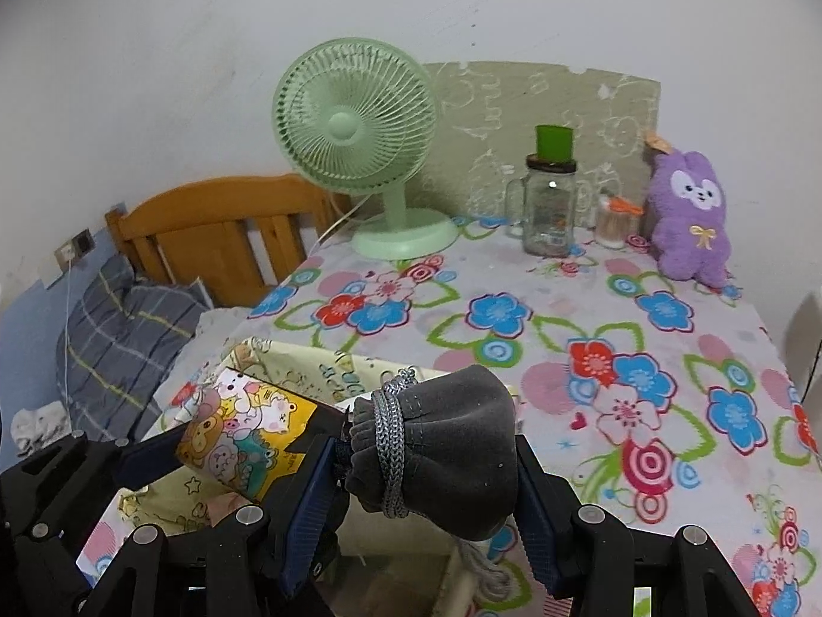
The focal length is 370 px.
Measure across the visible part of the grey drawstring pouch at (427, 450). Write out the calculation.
Actual size: about 4.3 cm
Endpoints: (425, 380), (431, 522)
Apparent size = sqrt((431 - 425)^2 + (522 - 380)^2) = 142 px
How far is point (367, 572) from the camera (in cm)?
18.7
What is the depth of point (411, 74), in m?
0.330
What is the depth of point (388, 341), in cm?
39.0
